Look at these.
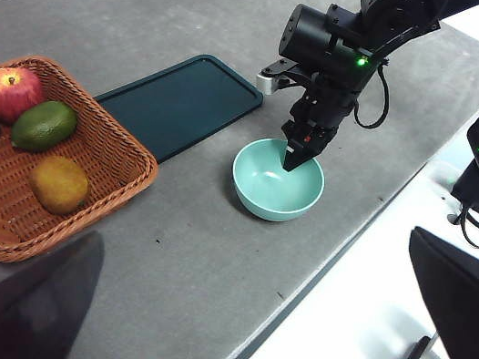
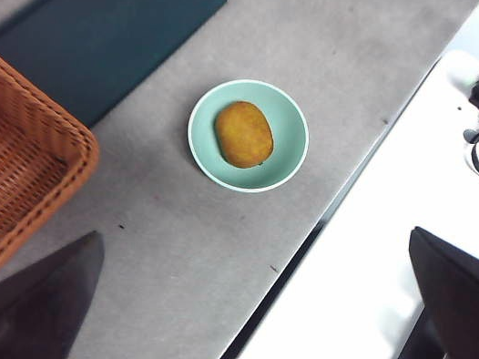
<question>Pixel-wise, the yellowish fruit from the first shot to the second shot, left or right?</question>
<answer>right</answer>
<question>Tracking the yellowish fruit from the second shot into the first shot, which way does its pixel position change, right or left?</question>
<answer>left</answer>
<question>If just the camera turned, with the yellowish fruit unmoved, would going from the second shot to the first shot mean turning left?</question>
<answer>no</answer>
